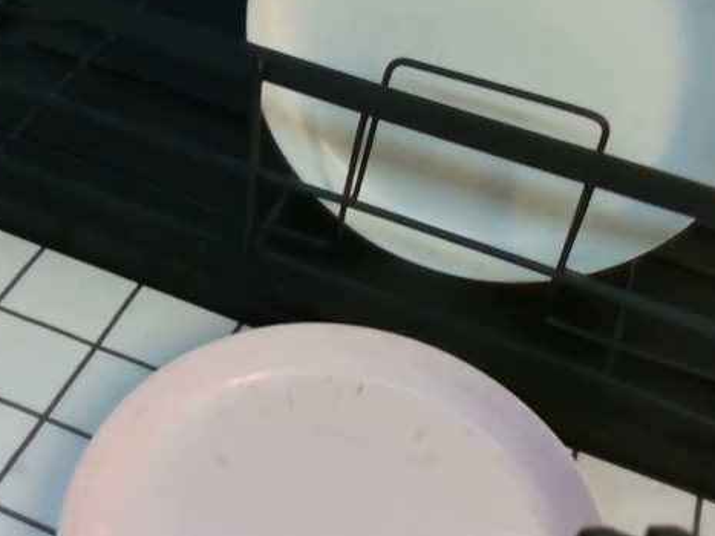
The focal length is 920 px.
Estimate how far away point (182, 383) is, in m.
0.378
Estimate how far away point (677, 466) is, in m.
0.368
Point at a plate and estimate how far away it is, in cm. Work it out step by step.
Position in the image: (317, 527)
Opposite edges: (65, 509), (594, 509)
Size in pixels = 594 - 65 = 529 px
Actual size: about 20.1 cm
Distance from the camera = focal length * actual size / size in pixels = 920 * 20.1 / 529 = 35.0 cm
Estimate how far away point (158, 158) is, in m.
0.460
